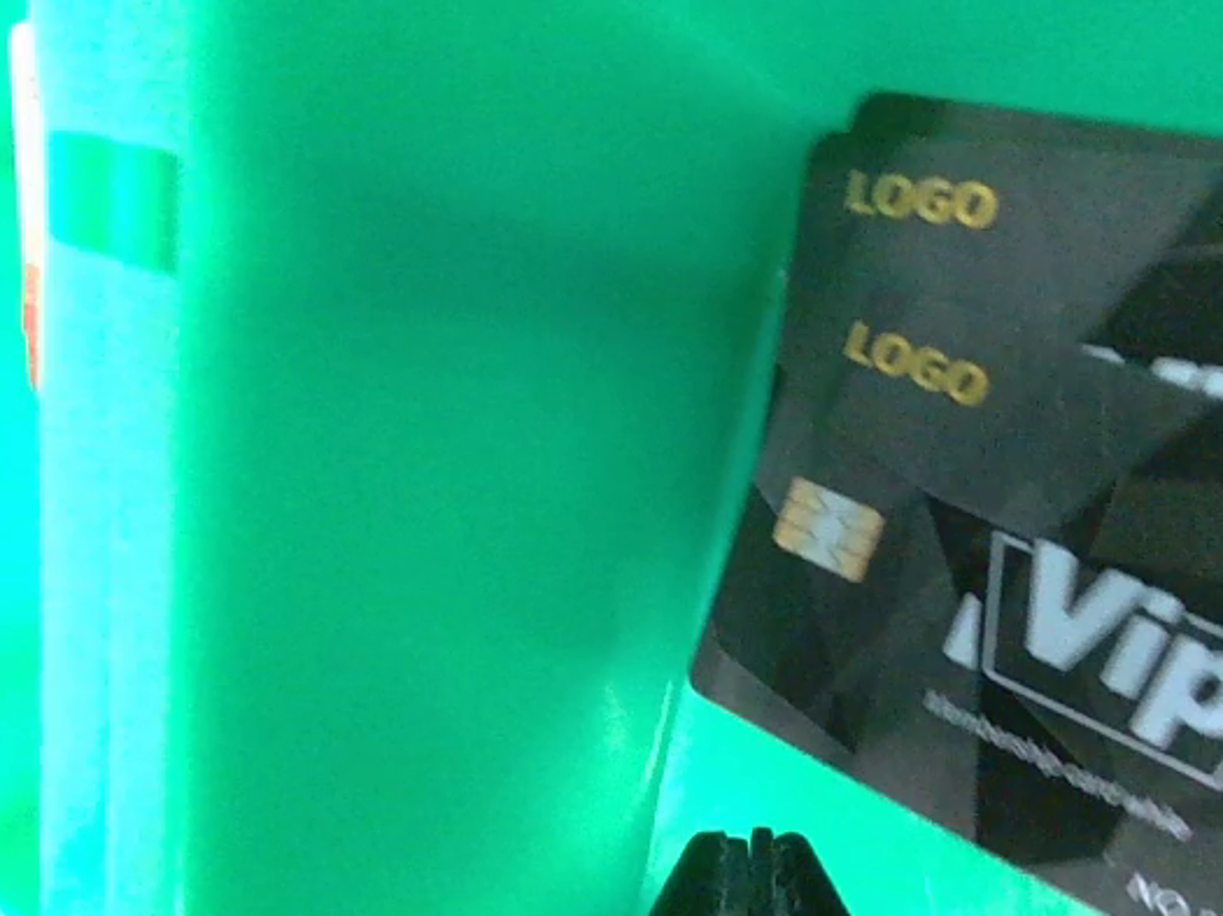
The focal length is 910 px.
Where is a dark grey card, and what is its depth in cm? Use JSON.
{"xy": [1112, 537], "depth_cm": 9.1}
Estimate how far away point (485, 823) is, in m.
0.098
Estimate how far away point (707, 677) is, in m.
0.117
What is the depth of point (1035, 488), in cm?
9.3
